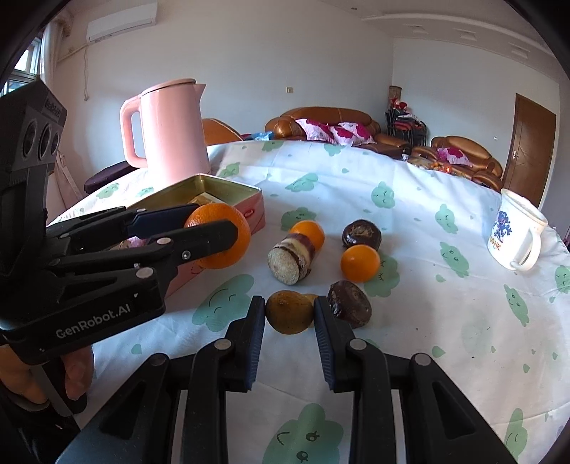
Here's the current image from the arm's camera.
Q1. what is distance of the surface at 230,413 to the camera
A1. 10.7 centimeters, roughly.

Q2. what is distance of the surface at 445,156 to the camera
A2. 238.0 centimeters, roughly.

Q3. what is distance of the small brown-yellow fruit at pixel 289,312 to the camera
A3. 11.1 centimeters, roughly.

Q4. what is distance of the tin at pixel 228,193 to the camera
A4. 30.9 centimeters, roughly.

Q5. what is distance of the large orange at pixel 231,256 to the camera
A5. 14.0 centimeters, roughly.

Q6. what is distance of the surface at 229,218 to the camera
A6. 14.0 centimeters, roughly.

